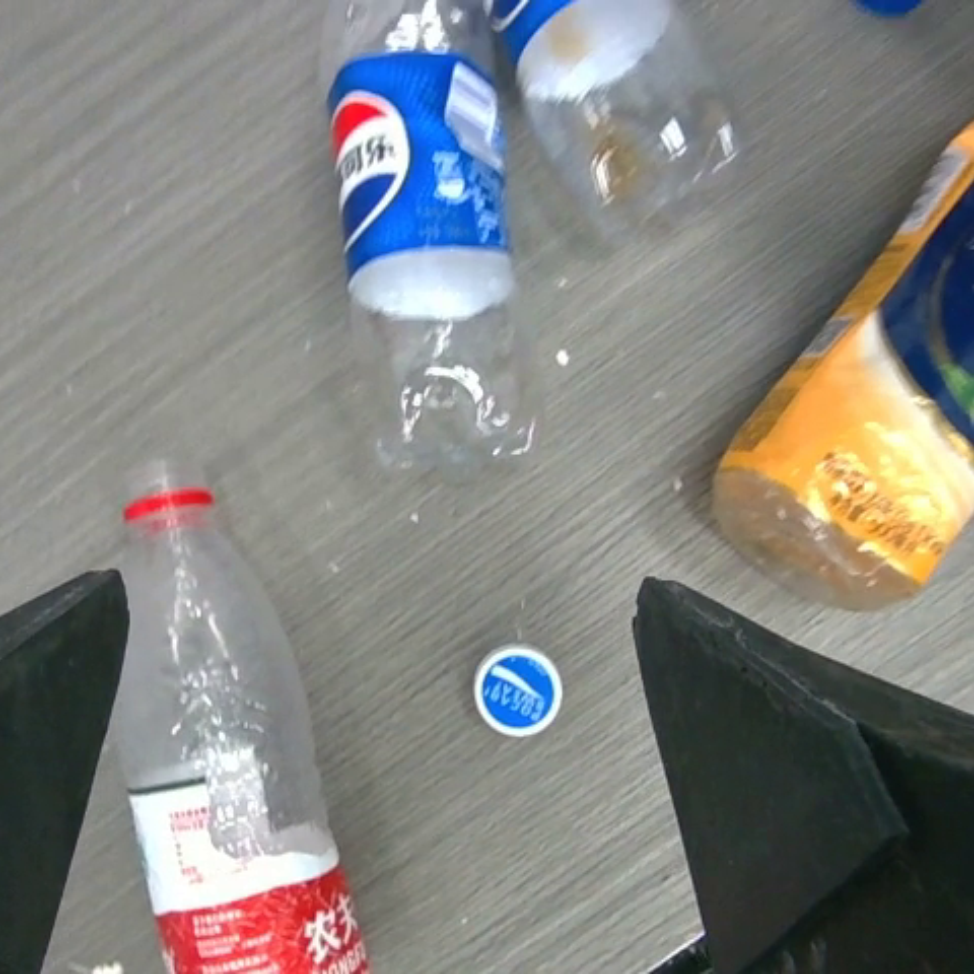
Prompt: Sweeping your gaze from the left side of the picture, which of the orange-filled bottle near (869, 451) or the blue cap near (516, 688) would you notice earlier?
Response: the blue cap

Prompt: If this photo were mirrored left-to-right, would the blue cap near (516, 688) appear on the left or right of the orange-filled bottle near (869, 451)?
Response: right

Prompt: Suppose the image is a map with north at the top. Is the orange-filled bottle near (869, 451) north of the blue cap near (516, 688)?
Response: yes

